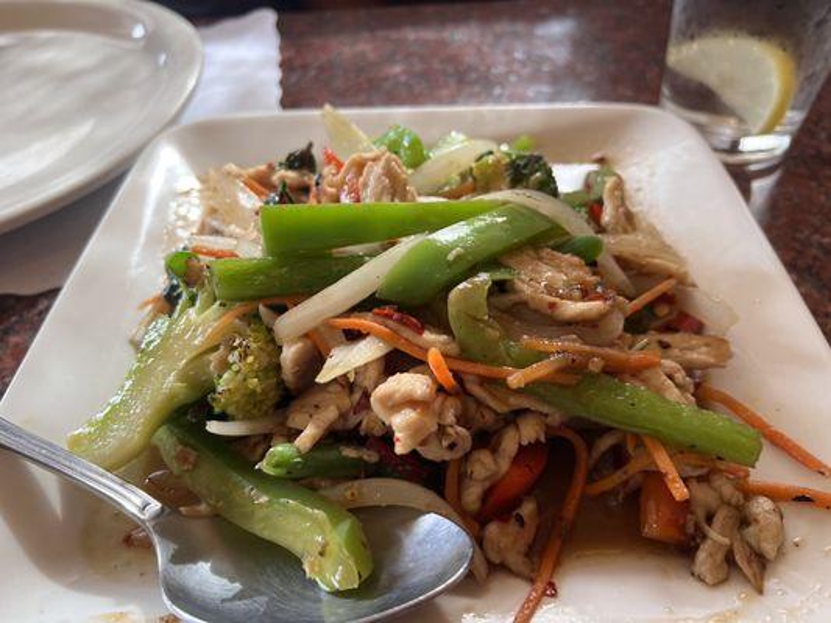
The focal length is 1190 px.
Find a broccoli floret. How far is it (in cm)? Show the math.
Location: (158, 380)
Edges: (94, 461), (220, 302)
Apparent size = √((220 - 94)² + (461 - 302)²) = 203 px
Physical size ≈ 5.4 cm
Distance from the camera = focal length × physical size / apparent size = 1190 × 5.4 / 203 = 31.7 cm
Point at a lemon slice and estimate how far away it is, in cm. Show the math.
Location: (741, 75)
Edges: (678, 44), (789, 100)
Apparent size = √((789 - 678)² + (100 - 44)²) = 124 px
Physical size ≈ 4.5 cm
Distance from the camera = focal length × physical size / apparent size = 1190 × 4.5 / 124 = 43.2 cm
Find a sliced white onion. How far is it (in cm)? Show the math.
Location: (401, 499)
Edges: (320, 489), (487, 561)
Apparent size = √((487 - 320)² + (561 - 489)²) = 182 px
Physical size ≈ 4.6 cm
Distance from the camera = focal length × physical size / apparent size = 1190 × 4.6 / 182 = 30.1 cm
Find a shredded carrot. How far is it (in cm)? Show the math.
Location: (423, 352)
Edges: (329, 321), (579, 380)
Apparent size = √((579 - 329)² + (380 - 321)²) = 257 px
Physical size ≈ 6.6 cm
Distance from the camera = focal length × physical size / apparent size = 1190 × 6.6 / 257 = 30.6 cm
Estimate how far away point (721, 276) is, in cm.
35.9
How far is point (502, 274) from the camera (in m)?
0.32
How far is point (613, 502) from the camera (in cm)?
31.7
